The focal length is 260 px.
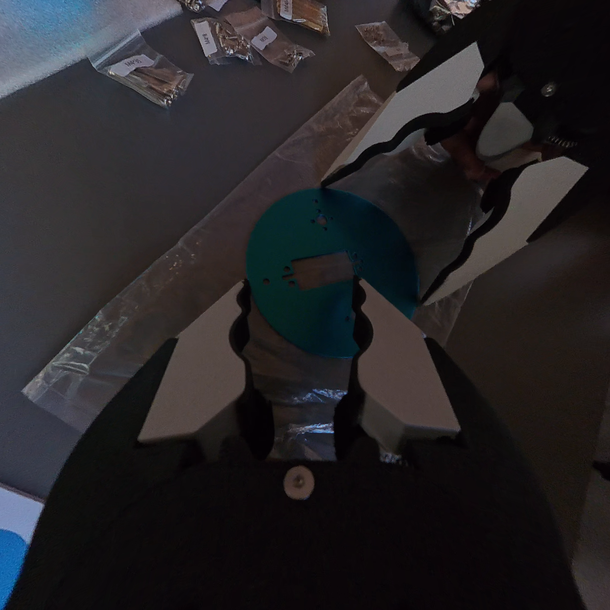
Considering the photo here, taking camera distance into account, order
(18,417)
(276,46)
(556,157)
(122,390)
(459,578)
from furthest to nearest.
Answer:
(276,46)
(556,157)
(18,417)
(122,390)
(459,578)

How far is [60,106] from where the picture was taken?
6.14 inches

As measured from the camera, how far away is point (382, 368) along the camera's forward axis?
3.13 inches

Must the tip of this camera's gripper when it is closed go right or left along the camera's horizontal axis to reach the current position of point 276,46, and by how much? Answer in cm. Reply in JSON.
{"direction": "left", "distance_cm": 2.3}

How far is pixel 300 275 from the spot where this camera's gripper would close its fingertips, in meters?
0.011

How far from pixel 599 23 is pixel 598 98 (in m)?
0.030

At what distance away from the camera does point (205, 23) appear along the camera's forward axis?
19.3 centimetres

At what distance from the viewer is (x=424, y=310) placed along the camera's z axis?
0.584 feet

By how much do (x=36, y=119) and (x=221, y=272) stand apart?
140 millimetres

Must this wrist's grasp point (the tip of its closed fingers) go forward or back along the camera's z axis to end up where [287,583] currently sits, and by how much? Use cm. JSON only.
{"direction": "back", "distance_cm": 11.4}

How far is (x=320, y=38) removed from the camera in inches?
8.89

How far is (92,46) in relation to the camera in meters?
0.168

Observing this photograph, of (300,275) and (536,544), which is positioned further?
(300,275)

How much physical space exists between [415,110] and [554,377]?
20.8 cm

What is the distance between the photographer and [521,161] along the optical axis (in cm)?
16.7

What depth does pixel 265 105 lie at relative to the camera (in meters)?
0.192

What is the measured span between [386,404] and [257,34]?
288mm

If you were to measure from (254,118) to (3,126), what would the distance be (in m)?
0.145

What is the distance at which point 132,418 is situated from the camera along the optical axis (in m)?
0.065

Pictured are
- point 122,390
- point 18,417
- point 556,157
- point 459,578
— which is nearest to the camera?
point 459,578

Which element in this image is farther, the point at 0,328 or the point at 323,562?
the point at 0,328

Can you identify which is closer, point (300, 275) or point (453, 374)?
point (453, 374)

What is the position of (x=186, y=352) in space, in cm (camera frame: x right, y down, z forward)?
(-4.0, 1.6, 8.5)

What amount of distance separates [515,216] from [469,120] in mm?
73

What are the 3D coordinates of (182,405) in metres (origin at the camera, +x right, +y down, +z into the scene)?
(-0.033, 0.027, 0.068)

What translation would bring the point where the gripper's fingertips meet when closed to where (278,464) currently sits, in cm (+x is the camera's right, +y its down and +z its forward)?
(-0.5, 4.7, -10.0)

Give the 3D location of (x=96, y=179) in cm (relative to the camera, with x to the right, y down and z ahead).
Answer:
(-12.2, -7.3, 14.9)
